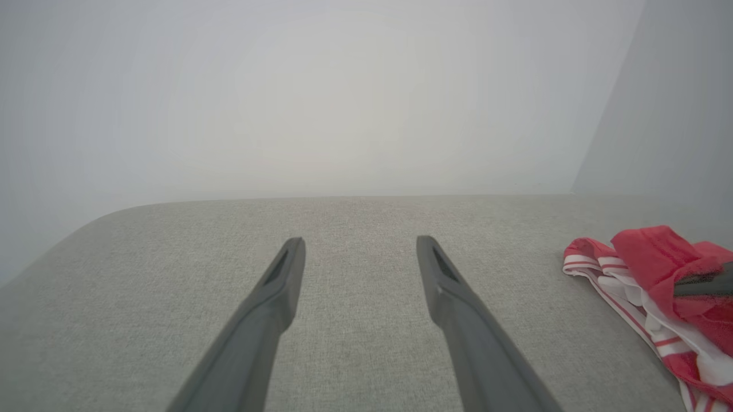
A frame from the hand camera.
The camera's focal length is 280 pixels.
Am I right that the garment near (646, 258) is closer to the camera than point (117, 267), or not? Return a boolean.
True
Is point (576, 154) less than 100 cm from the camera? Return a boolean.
True
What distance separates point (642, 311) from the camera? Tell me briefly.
Roughly 24.5 cm from the viewpoint.
